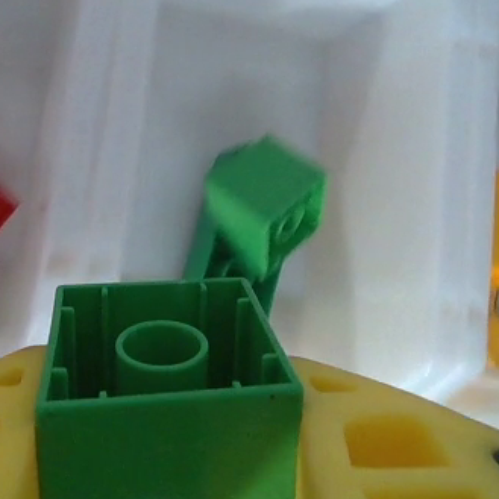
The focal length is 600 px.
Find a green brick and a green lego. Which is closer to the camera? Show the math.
Green brick: at (266, 190), depth ≈ 20.3 cm
Green lego: at (188, 448), depth ≈ 7.2 cm
Compare the depths: 7.2 < 20.3
Closer to the camera: green lego
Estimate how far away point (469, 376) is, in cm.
18.9
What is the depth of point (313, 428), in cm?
6.9
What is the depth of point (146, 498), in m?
0.073
